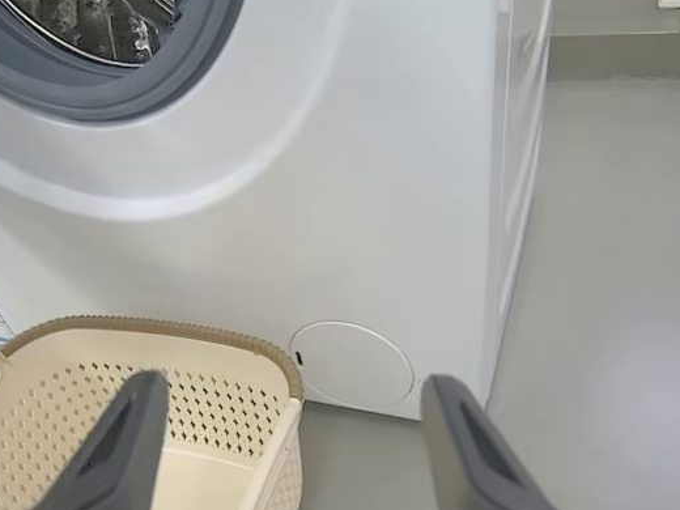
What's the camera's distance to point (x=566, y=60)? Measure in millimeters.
About 1032 millimeters.
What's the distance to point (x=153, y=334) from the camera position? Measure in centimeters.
About 51.1 centimeters.
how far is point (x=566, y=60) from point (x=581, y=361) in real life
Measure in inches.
About 23.5 inches.
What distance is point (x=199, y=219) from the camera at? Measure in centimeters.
About 46.5 centimeters.
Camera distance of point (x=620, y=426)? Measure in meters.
About 0.538 meters.
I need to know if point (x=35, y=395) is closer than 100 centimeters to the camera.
Yep.
